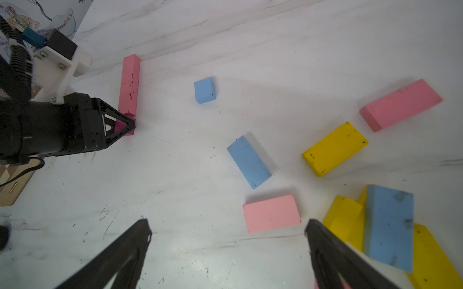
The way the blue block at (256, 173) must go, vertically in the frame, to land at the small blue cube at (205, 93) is up.
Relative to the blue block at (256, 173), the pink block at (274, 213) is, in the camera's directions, 1.7 cm to the right, 4.0 cm down and 1.6 cm back.
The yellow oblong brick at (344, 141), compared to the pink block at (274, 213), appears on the right side in the image.
